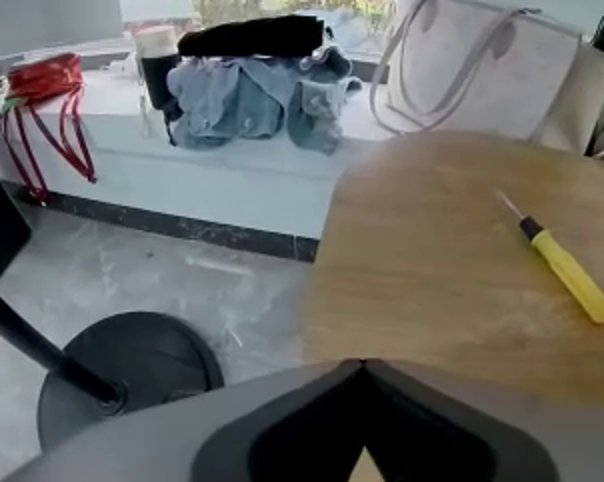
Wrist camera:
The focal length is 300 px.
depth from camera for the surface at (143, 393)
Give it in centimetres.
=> It's roughly 53.0 cm from the lens.
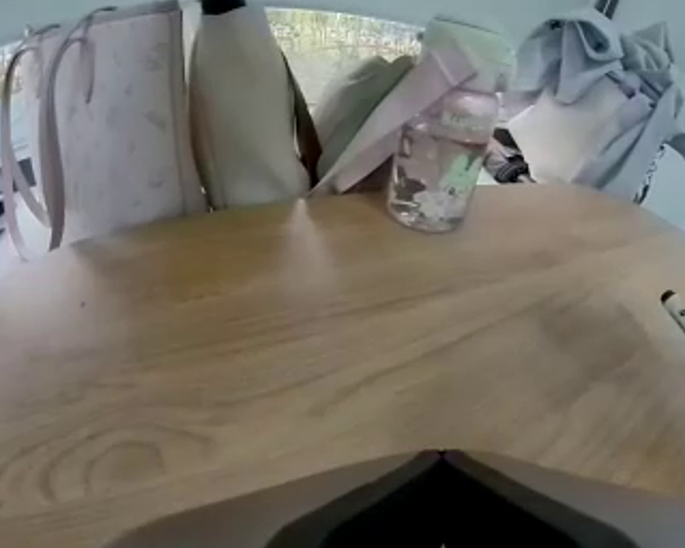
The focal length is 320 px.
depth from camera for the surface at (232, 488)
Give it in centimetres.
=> It's roughly 13.3 cm from the lens.
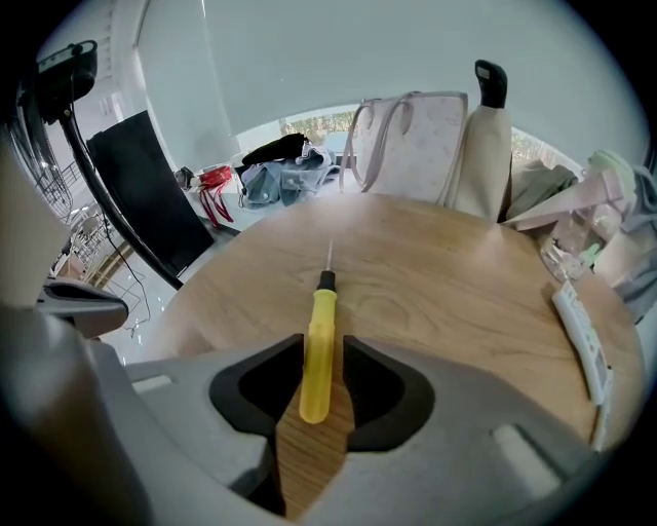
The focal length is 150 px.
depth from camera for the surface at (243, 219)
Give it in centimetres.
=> It's roughly 75.4 cm from the lens.
